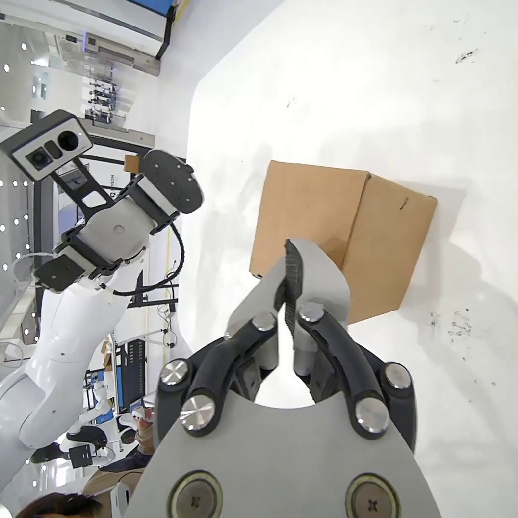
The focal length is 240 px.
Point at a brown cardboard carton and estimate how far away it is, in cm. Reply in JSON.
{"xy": [367, 221], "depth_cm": 11.7}
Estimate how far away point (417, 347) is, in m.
0.160
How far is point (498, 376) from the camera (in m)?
0.122
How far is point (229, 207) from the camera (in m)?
0.399
